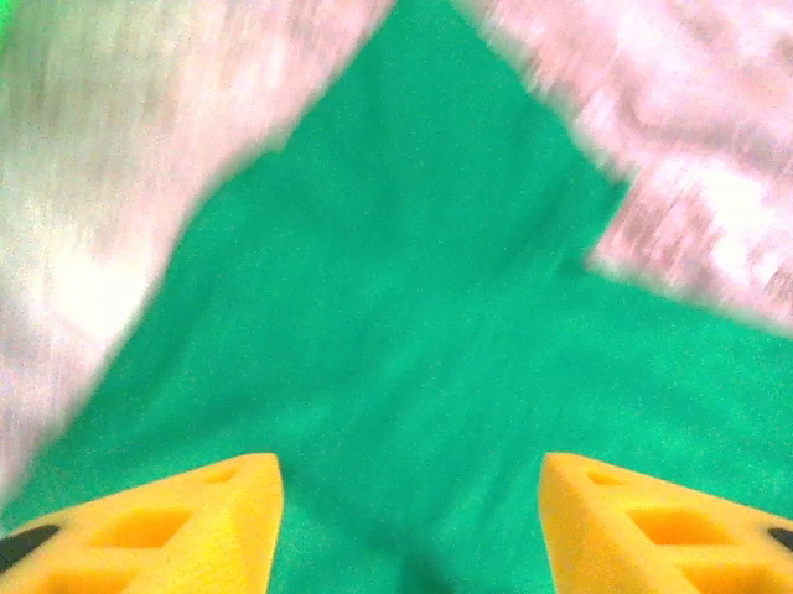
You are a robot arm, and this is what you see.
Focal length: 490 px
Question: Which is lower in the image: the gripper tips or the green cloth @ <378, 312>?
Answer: the gripper tips

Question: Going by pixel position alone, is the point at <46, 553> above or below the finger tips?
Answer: below

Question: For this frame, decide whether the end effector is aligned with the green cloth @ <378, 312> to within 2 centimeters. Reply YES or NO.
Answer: NO

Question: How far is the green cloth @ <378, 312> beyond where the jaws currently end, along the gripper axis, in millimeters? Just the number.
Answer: 145

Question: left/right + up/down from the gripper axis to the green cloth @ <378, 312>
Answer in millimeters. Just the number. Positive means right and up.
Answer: [-15, -38]

